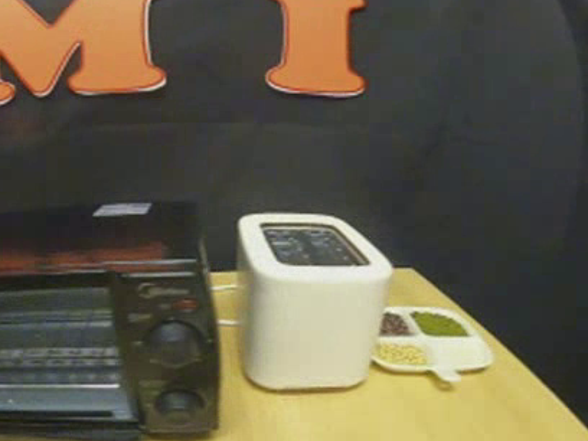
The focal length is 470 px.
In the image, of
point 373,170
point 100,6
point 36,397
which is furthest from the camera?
point 373,170

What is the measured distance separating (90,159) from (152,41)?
10.25 inches

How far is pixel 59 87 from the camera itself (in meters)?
0.710

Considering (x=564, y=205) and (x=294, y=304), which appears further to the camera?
(x=564, y=205)

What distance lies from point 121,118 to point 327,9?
41.2 centimetres

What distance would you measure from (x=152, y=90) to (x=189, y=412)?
611 millimetres

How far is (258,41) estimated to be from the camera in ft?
2.425

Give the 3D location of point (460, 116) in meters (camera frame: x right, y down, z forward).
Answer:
(0.311, -0.236, 0.824)

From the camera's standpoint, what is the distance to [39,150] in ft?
2.430

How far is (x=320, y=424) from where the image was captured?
15.70 inches

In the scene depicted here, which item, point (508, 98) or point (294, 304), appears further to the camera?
point (508, 98)

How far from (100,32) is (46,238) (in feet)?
1.684

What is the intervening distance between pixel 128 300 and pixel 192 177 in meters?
0.527

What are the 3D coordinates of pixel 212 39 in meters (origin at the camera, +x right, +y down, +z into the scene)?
(-0.113, -0.353, 0.727)

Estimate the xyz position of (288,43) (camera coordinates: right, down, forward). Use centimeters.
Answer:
(0.7, -34.5, 74.7)

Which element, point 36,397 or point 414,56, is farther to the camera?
point 414,56

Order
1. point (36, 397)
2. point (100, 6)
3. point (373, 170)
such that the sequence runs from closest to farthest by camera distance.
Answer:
point (36, 397), point (100, 6), point (373, 170)

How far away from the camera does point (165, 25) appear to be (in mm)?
706

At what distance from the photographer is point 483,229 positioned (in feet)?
2.963

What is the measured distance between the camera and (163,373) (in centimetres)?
31.7

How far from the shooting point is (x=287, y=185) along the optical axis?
0.829 metres

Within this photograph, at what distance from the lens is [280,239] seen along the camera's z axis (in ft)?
1.631

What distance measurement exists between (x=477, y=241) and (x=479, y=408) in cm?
52.8
